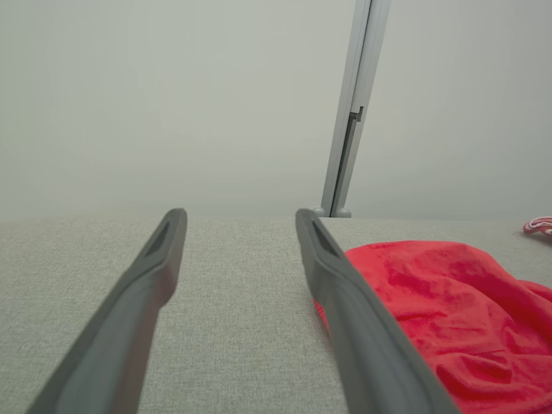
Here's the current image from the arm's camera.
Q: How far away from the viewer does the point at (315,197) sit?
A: 75.6 centimetres
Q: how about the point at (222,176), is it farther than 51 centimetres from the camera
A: Yep
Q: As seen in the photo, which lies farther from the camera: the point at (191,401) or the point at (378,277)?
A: The point at (378,277)
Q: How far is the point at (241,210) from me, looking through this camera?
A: 74.6 centimetres
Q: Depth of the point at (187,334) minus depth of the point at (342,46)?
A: -36.6 centimetres
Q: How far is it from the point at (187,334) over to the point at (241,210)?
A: 52.0 centimetres
